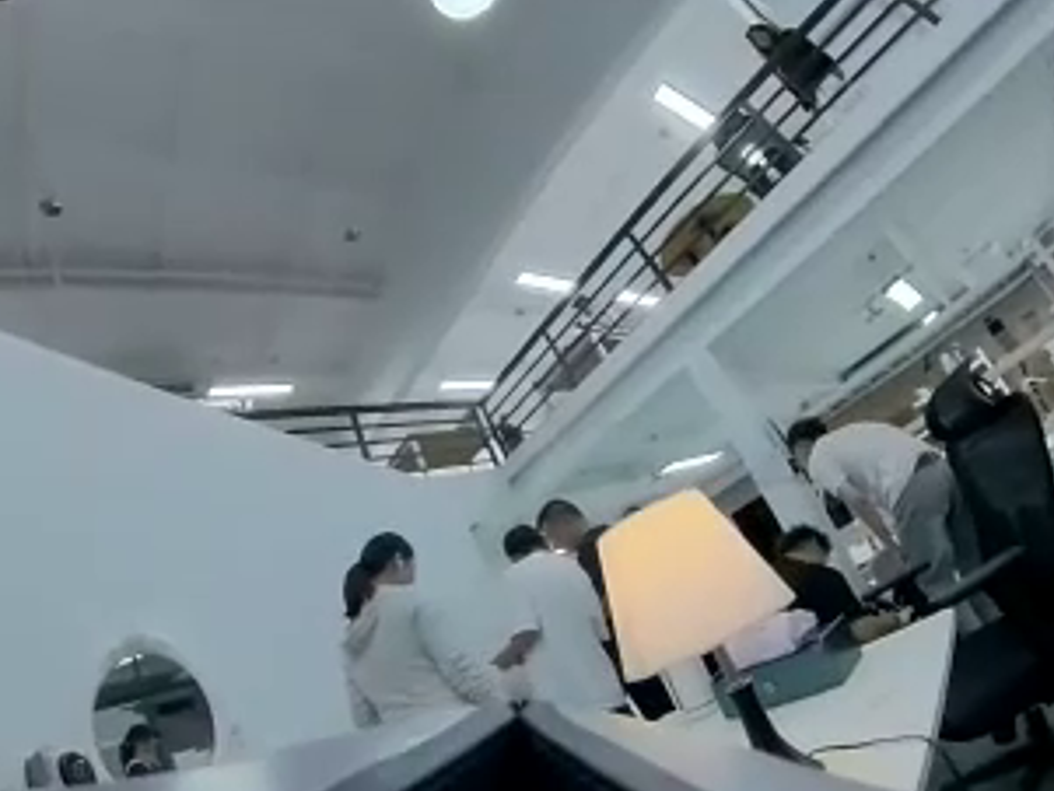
How wide should I open the fingers to get around the shade at (681, 572)? Reply in plain English. Answer: The estimated width of the shade at (681, 572) is 169 mm.
